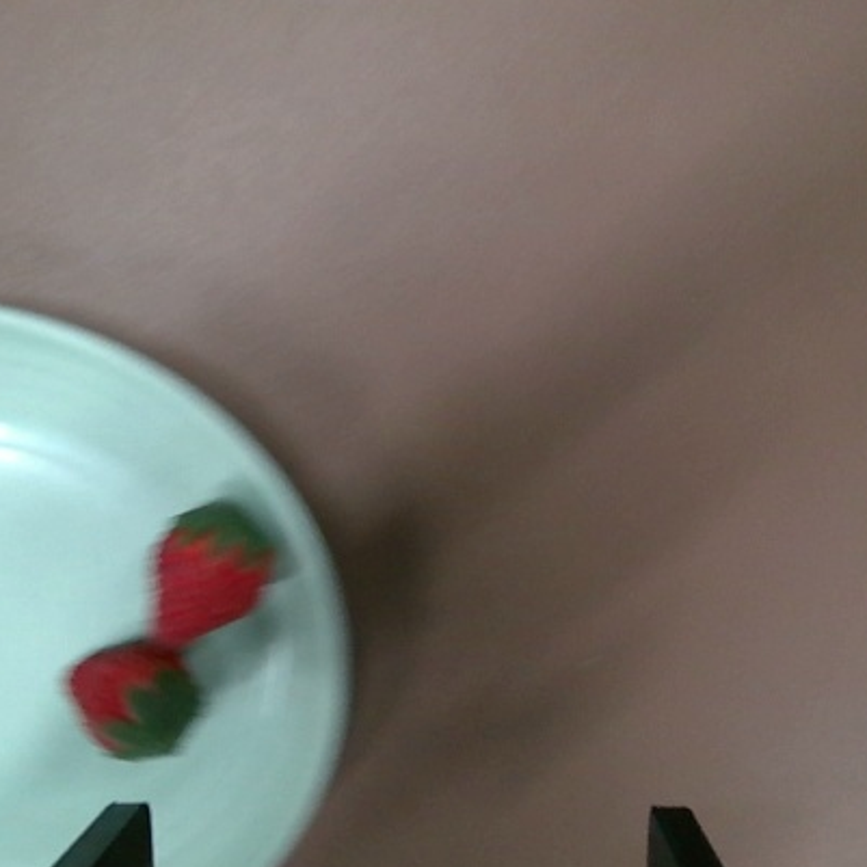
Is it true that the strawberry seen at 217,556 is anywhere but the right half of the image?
Yes.

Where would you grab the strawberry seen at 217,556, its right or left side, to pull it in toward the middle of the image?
Right.

